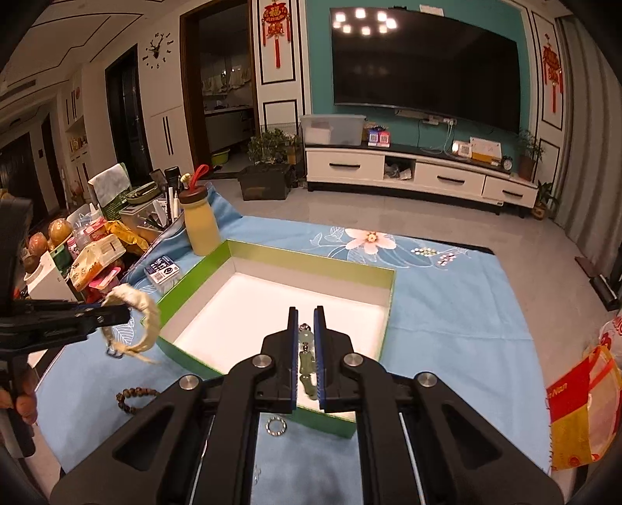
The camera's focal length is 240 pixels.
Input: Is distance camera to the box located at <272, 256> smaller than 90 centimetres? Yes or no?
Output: Yes.
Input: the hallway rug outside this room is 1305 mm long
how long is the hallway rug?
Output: 1305 mm
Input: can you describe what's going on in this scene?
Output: a gripper is holding a beaded bracelet over an open, shallow box on a table with a blue cloth, and another gripper on the left holds a cream-coloured band. the table's left side is cluttered with packets, fruit and a bottle. behind it is a living room with a big tv above a white cabinet, some plants and red hanging decorations.
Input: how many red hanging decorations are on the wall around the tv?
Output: two
